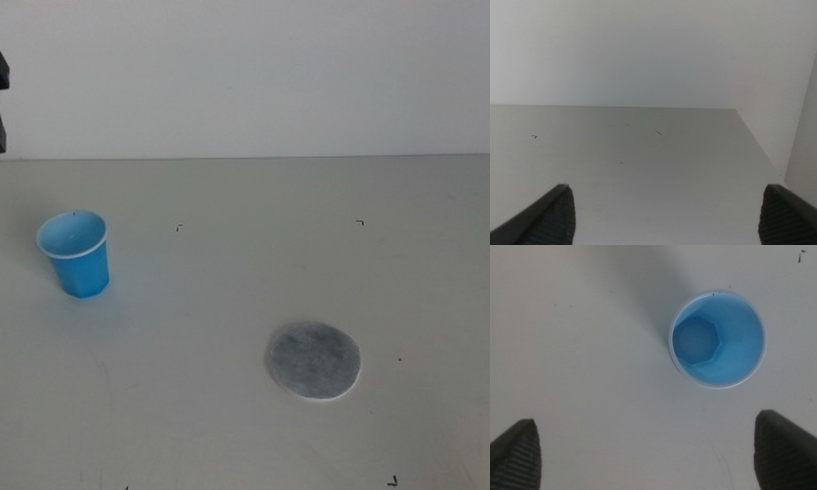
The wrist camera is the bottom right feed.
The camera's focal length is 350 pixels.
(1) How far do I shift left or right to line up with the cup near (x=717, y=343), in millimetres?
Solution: Roughly 67 mm right.
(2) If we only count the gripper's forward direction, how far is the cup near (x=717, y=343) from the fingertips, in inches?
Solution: I'd say 7.8 in.
